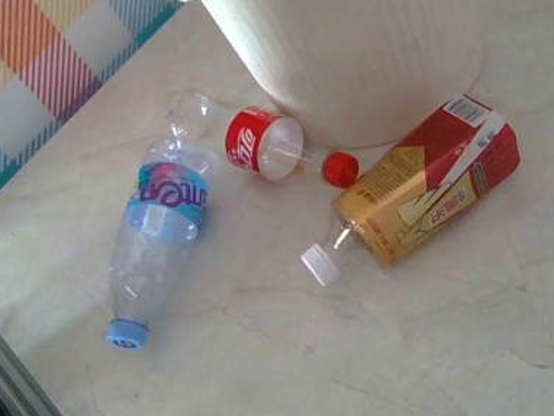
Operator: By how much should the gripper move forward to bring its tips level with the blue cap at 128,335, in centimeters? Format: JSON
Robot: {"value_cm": 28.0}
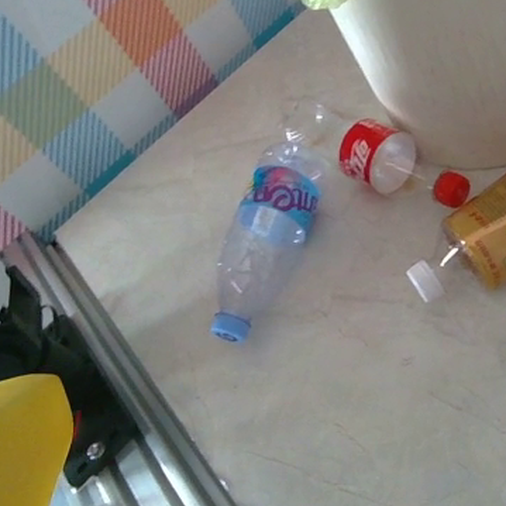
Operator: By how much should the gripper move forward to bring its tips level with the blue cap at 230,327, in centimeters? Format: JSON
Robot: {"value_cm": 30.2}
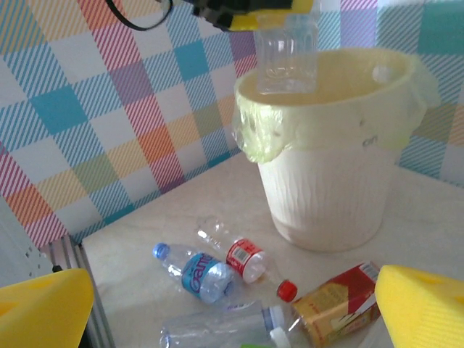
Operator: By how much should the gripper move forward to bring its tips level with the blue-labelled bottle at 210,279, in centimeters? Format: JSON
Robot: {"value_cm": 26.9}
